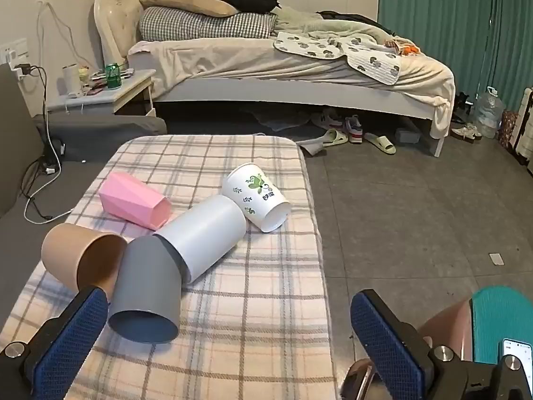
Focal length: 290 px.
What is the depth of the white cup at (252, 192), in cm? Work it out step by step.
True size ~ 10.0 cm
Edge pixels: (232, 172), (283, 222)
Apparent size = sqrt((283 - 232)**2 + (222 - 172)**2) = 71 px
Distance = focal length * true size / apparent size = 290 * 10.0 / 71 = 40.8 cm
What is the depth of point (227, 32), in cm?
149.3
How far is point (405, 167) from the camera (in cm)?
147.1
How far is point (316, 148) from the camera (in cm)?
154.2
